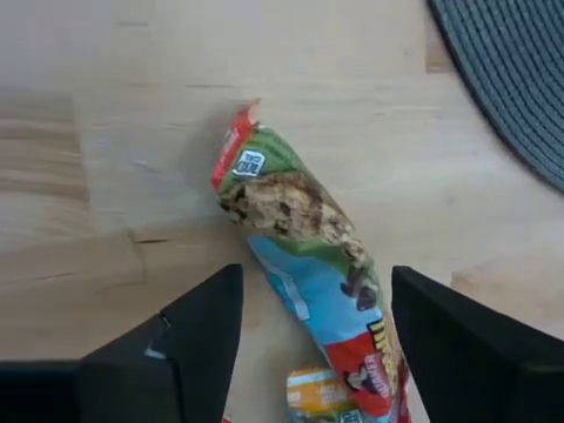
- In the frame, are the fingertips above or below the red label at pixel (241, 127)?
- Below.
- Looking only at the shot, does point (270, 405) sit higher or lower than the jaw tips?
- Lower.
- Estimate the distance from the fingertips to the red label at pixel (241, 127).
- About 5.1 cm.
